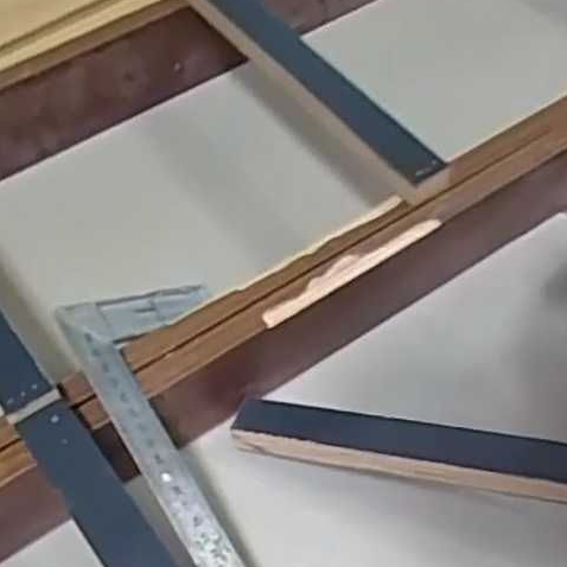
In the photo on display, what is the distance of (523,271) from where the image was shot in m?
0.611

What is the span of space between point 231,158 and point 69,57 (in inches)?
5.64

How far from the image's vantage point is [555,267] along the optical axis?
24.04 inches

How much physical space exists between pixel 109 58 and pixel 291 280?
0.874 ft

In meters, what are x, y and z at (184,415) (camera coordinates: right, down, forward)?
(-0.061, 0.083, 0.513)

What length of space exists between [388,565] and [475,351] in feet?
0.538

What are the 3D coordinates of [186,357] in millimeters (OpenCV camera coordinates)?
(-56, 45, 488)

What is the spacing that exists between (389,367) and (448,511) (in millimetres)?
111

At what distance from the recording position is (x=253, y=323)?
50.2 centimetres

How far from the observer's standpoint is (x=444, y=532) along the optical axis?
1.642 ft

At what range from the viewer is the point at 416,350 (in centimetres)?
57.4

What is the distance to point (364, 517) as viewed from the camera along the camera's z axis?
51.0 centimetres

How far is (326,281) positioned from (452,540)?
179 millimetres

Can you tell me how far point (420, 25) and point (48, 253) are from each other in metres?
0.418

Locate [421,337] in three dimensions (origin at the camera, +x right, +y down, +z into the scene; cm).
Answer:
(9.7, 3.9, 57.9)

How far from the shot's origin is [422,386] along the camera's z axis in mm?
563

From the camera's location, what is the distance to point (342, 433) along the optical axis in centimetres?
49.3

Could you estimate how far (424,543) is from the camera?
50.0 centimetres
